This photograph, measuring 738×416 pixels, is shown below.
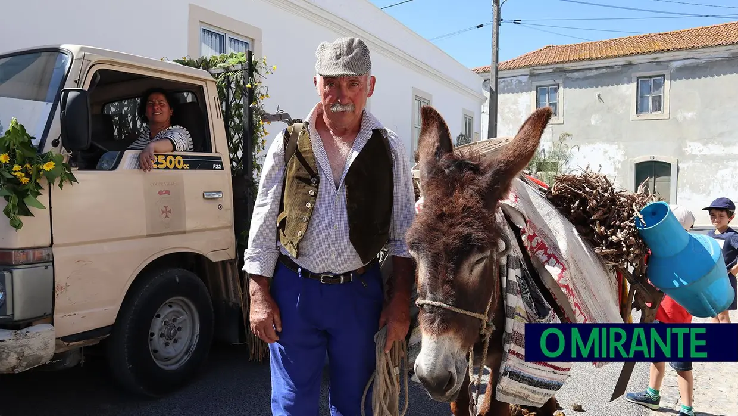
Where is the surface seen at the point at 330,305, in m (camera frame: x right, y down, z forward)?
(-0.17, 0.42, 2.08)

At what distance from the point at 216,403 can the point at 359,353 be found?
199 cm

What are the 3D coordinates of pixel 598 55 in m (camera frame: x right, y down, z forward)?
(10.19, -6.75, 21.47)

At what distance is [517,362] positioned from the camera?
215cm

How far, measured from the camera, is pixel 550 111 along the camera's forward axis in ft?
6.73

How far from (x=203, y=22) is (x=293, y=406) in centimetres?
681

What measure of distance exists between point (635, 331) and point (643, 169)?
70.4 ft

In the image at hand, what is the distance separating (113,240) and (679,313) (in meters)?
4.24

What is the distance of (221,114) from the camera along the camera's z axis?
4203 millimetres

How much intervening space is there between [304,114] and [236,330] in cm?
606

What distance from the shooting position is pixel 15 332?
2.75 m

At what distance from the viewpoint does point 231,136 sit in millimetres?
4430

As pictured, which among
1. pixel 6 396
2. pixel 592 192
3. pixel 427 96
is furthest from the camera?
pixel 427 96

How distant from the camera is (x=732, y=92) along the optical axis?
757 inches

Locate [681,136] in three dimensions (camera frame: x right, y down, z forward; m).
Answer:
(13.03, -2.99, 20.17)

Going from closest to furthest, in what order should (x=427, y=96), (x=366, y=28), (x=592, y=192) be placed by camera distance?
1. (x=592, y=192)
2. (x=366, y=28)
3. (x=427, y=96)

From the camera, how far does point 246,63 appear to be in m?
4.29

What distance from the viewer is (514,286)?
2.16 m

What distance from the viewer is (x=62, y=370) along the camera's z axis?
13.8 feet

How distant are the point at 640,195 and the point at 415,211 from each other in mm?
1912

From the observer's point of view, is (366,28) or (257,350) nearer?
(257,350)

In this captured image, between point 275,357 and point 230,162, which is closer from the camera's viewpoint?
point 275,357

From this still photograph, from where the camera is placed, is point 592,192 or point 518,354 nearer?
point 518,354
